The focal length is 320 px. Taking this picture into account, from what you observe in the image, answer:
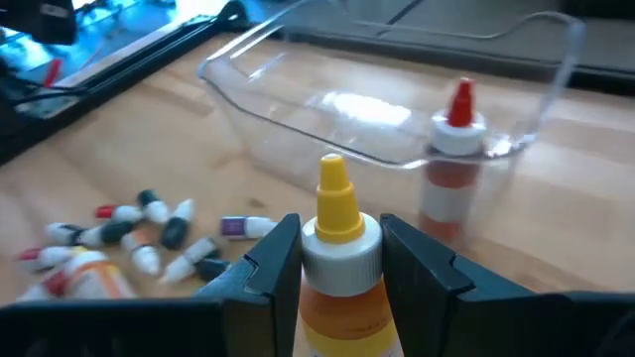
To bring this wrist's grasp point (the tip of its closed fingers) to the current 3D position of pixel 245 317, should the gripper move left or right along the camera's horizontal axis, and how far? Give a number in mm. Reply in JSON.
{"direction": "left", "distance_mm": 18}

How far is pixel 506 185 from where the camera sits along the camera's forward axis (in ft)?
0.87

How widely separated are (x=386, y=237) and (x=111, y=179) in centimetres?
37.3

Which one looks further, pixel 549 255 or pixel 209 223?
pixel 209 223

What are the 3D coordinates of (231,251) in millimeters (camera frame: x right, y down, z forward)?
(-71, 61, 269)

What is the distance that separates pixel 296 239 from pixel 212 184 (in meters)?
0.26

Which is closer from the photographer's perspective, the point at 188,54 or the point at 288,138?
the point at 288,138

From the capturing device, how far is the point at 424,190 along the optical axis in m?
0.22

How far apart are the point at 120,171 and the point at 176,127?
0.09 m

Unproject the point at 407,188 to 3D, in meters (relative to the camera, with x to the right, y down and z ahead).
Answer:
(0.079, 0.009, 0.281)

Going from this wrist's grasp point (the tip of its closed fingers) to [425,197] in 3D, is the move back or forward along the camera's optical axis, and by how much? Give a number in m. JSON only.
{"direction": "forward", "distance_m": 0.115}

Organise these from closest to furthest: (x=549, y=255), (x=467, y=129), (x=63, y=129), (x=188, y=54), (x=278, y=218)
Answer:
(x=467, y=129) < (x=549, y=255) < (x=278, y=218) < (x=63, y=129) < (x=188, y=54)

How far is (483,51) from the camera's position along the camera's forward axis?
1.278 feet

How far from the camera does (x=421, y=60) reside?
0.41 m

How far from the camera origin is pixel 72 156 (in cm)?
41.9

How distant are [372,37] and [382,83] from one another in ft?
0.35

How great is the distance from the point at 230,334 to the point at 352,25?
53.9cm

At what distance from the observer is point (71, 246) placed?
293 mm

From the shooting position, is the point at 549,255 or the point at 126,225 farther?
the point at 126,225

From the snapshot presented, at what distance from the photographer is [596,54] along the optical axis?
343 millimetres

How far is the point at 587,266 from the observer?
0.690ft

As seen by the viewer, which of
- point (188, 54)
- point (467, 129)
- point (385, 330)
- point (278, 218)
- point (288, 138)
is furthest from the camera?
point (188, 54)

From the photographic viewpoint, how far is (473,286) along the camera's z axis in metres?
0.06

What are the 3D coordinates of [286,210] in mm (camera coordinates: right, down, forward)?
(-27, 29, 289)

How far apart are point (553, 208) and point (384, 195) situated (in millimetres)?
127

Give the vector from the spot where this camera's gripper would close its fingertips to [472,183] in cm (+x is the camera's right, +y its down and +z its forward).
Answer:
(8.6, -1.5, 9.0)

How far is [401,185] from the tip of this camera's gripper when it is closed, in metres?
0.19
